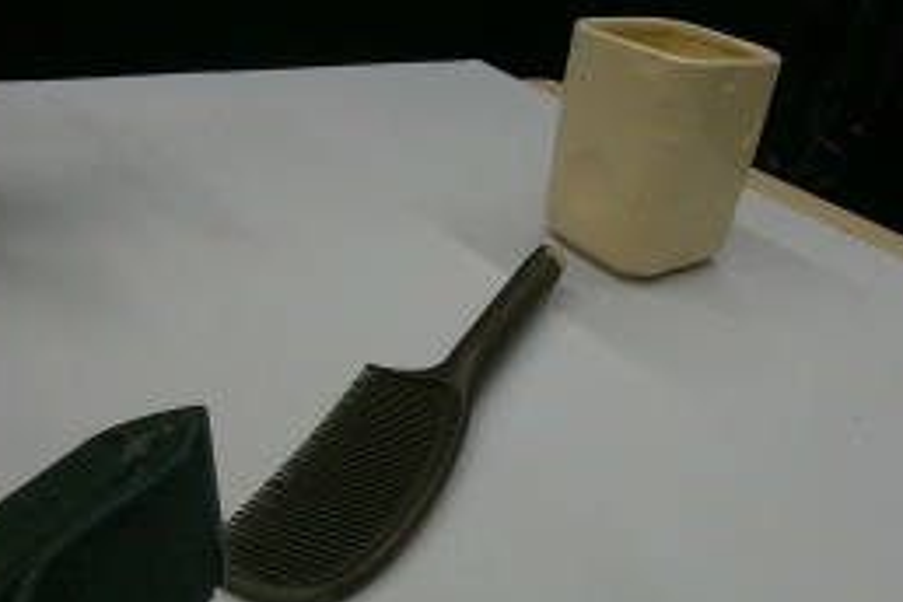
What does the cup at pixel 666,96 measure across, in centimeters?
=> Roughly 9.8 centimeters.
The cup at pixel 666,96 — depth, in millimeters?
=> 330 millimeters from the camera.
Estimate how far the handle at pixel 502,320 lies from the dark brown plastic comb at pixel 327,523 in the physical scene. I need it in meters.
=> Just about 0.121 meters.
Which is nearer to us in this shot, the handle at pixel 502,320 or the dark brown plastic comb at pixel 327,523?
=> Pretty sure it's the dark brown plastic comb.
